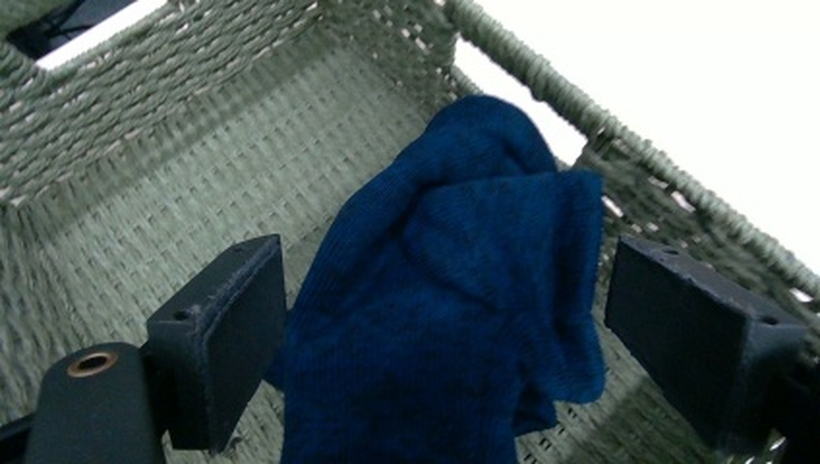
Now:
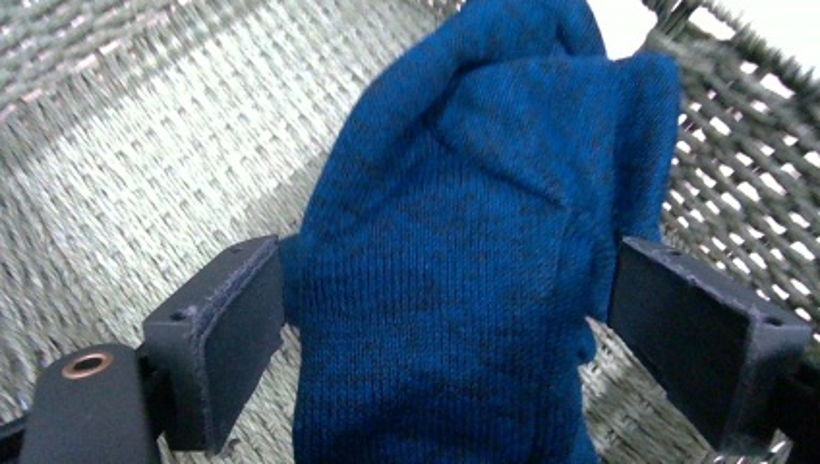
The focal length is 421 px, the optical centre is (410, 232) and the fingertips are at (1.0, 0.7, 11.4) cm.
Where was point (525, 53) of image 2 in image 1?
[474, 173]
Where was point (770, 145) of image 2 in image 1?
[687, 243]
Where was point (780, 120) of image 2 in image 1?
[690, 228]
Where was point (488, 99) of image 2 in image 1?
[441, 218]
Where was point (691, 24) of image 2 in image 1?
[614, 146]
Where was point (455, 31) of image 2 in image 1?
[413, 164]
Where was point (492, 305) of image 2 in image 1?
[438, 397]
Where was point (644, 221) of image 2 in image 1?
[579, 313]
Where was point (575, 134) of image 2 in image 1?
[515, 243]
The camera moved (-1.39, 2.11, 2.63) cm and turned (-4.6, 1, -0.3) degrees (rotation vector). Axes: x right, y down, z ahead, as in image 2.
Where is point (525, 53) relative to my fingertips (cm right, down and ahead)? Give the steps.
Match in image 1: (474, 173)
Lens distortion: small
Without the rotation = (474, 173) rotated by (4.6, -1, 0.3) degrees = (468, 139)
Parallax in y = 139 − 53 = 86 px
Pixels from centre = 139 − 232 = -93 px
Depth = (focal length × move down − pixels from centre × move ahead) ÷ parallax = (421 × 2.11 − (-93) × 2.63) ÷ 86 = (888.31 − (-244.59)) ÷ 86 = 1132.9 ÷ 86 = 13.2 cm
Right of the camera = (x − centre x) × depth ÷ focal length = (525 − 410) × 13.2 ÷ 421 = 3.6 cm
Down from the camera = (y − centre y) × depth ÷ focal length = (53 − 232) × 13.2 ÷ 421 = -5.6 cm
From the fingertips = (right, down, depth) − fingertips = (3.6, -5.6, 13.2) − (1.0, 0.7, 11.4) = (2.6, -6.3, 1.8) cm
Is that point where the fingertips would close? no
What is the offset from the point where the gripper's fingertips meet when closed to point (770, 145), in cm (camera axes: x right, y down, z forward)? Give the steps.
Match in image 1: (687, 243)
Lens distortion: small
Without the rotation = (687, 243) rotated by (4.6, -1, 0.3) degrees = (677, 211)
Parallax in x = 677 − 770 = -93 px
Pixels from centre = 677 − 410 = 267 px
Depth = (focal length × move right − pixels from centre × move ahead) ÷ parallax = (421 × (-1.39) − 267 × 2.63) ÷ (-93) = (-585.19 − 702.21) ÷ (-93) = -1287.4 ÷ (-93) = 13.8 cm
Right of the camera = (x − centre x) × depth ÷ focal length = (770 − 410) × 13.8 ÷ 421 = 11.8 cm
Down from the camera = (y − centre y) × depth ÷ focal length = (145 − 232) × 13.8 ÷ 421 = -2.9 cm
From the fingertips = (right, down, depth) − fingertips = (11.8, -2.9, 13.8) − (1.0, 0.7, 11.4) = (10.8, -3.6, 2.4) cm
Is that point where the fingertips would close? no
